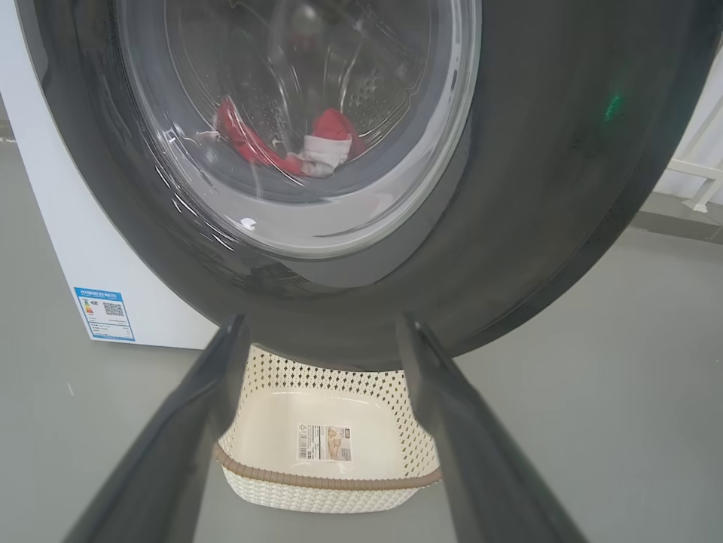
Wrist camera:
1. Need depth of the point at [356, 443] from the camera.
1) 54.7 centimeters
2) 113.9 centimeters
1
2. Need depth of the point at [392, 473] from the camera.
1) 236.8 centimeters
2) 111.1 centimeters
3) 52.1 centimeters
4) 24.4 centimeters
3
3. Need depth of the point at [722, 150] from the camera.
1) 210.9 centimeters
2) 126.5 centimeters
2
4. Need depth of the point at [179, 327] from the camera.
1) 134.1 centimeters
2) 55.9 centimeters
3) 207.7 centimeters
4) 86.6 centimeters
2
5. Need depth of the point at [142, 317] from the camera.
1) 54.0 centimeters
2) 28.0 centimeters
1
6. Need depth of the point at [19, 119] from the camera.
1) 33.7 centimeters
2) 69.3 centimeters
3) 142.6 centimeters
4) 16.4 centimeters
1
